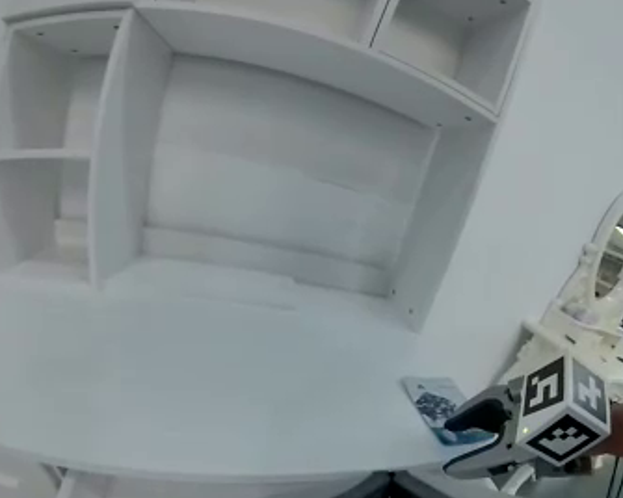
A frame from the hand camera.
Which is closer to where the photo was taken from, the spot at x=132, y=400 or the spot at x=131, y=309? spot at x=132, y=400
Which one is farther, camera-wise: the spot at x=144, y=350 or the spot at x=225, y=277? spot at x=225, y=277
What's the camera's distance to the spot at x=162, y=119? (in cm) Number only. 68.7
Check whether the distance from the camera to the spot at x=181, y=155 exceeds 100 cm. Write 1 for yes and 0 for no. 0
